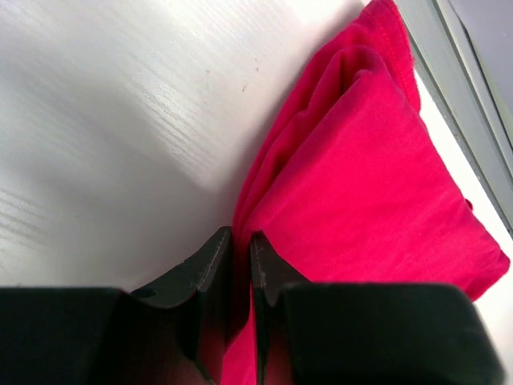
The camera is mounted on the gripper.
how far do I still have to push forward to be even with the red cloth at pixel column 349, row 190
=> I'd say 31 mm.
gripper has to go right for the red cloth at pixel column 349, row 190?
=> yes
